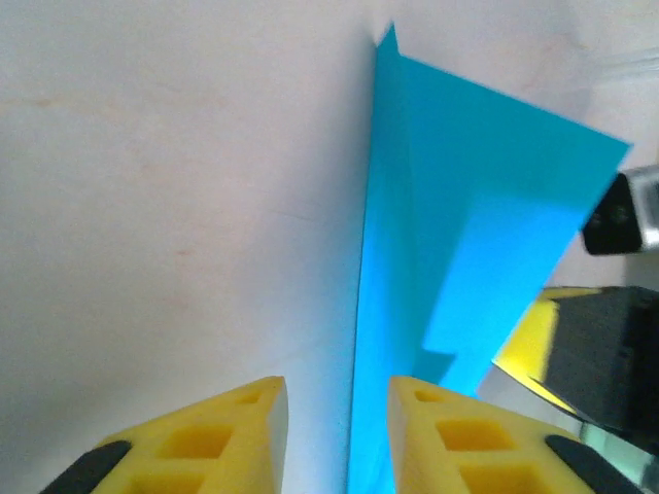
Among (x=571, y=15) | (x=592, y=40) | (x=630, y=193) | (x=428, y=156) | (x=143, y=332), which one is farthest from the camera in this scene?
(x=592, y=40)

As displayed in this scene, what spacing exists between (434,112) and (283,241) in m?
0.065

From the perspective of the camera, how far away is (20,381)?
0.081m

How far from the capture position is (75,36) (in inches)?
3.16

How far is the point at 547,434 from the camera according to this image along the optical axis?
0.208ft

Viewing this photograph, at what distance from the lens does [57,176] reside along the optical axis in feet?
0.267

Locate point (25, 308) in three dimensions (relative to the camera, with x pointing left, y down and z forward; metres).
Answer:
(0.061, 0.012, 0.080)

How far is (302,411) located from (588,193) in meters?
0.126

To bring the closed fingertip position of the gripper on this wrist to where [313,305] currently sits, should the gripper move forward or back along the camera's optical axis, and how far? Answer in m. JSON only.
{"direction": "forward", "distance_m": 0.044}

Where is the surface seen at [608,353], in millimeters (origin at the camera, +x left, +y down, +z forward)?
(-118, 45, 169)

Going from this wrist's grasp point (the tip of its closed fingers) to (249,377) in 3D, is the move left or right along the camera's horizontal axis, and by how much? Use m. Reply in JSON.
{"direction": "left", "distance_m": 0.026}

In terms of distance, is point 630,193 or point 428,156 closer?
point 428,156

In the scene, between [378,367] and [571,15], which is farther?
[571,15]

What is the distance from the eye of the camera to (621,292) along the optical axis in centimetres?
17.3

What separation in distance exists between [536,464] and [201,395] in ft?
0.281

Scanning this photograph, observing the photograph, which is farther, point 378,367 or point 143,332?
point 378,367

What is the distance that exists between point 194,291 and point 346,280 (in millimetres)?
58

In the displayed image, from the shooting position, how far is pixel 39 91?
0.077 metres

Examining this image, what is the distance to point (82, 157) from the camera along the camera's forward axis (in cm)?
8.4

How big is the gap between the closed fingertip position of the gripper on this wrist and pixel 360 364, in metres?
0.062

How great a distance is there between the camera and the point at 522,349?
171 millimetres

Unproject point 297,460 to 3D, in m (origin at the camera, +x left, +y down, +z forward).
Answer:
(0.012, 0.075, 0.141)

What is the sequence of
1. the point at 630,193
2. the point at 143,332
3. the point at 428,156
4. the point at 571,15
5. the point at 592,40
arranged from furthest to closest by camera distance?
the point at 592,40
the point at 571,15
the point at 630,193
the point at 428,156
the point at 143,332

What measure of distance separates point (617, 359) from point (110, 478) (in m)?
0.191

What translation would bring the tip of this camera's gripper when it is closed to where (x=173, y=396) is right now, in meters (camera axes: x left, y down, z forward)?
(0.043, 0.005, 0.012)

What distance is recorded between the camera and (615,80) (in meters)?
0.375

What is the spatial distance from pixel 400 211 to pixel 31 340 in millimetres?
105
